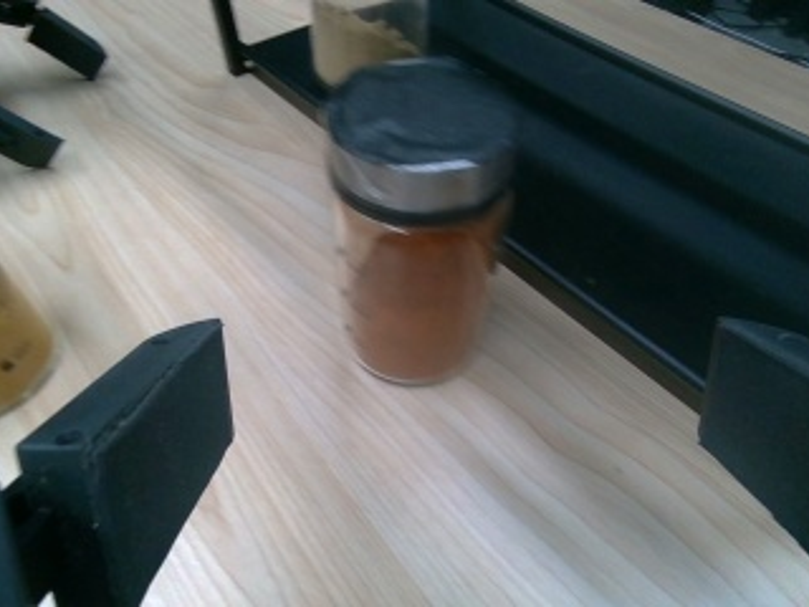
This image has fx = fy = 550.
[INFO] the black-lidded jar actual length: 4.0 inches
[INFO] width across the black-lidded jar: 1.8 inches
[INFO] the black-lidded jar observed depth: 5.6 inches
